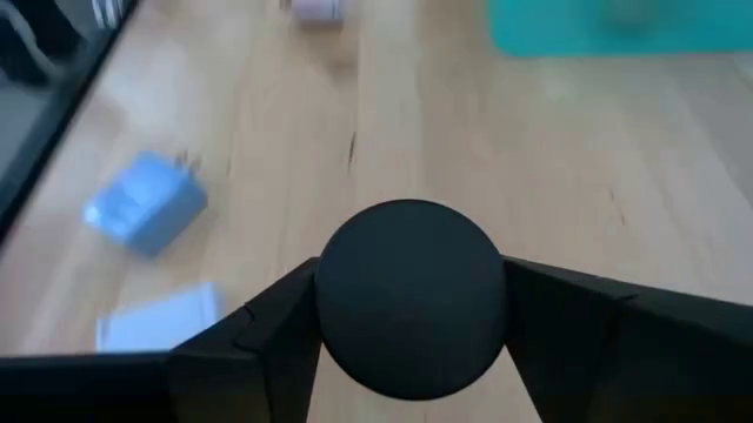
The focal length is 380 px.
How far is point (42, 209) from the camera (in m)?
0.267
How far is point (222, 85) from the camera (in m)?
0.320
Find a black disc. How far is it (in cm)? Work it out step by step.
Location: (412, 276)
Edge pixels: (410, 200), (410, 398)
Size in pixels = 398 − 200 = 198 px
Actual size ≈ 4.4 cm
Depth = focal length × actual size ÷ size in pixels = 380 × 4.4 ÷ 198 = 8.4 cm
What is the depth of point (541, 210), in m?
0.234
